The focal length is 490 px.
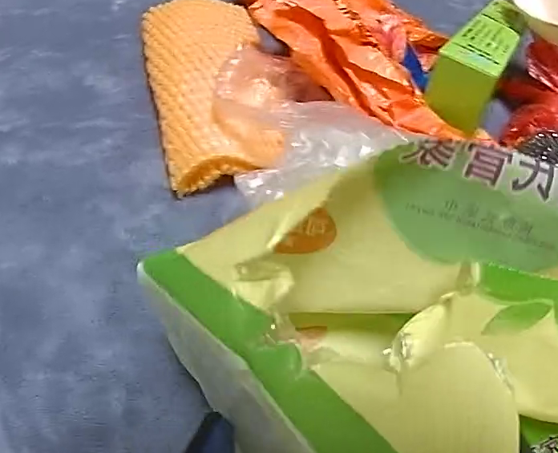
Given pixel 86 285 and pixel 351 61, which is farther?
pixel 351 61

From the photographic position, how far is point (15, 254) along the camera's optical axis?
172 mm

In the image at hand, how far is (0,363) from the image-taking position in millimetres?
146

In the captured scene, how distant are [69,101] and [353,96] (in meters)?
0.139

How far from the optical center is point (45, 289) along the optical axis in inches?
6.47

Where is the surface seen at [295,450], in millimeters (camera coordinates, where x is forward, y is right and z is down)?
(88, 2, 43)

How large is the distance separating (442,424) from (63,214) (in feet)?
0.531

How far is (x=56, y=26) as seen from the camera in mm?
274

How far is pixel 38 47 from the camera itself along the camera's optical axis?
0.851 ft

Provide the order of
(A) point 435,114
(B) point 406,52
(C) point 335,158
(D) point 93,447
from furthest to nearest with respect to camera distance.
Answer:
1. (B) point 406,52
2. (A) point 435,114
3. (C) point 335,158
4. (D) point 93,447

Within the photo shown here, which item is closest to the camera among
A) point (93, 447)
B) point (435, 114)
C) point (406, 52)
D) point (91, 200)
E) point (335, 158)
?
point (93, 447)

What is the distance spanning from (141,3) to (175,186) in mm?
177

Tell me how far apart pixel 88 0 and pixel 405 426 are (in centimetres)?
32.9

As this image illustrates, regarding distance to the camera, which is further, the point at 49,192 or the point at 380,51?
the point at 380,51

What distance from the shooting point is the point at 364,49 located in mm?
213

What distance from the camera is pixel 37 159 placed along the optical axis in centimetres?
20.3

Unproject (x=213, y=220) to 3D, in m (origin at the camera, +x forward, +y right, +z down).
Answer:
(0.189, -0.025, -0.003)

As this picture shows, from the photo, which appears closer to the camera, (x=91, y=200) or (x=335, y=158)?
(x=335, y=158)

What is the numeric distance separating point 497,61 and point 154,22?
17.5 centimetres

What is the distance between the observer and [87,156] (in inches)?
8.08

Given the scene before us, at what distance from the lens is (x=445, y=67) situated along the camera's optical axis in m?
0.198

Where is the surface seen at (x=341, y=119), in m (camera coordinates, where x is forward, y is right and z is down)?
(0.182, 0.023, -0.041)

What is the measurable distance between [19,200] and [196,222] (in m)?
0.079
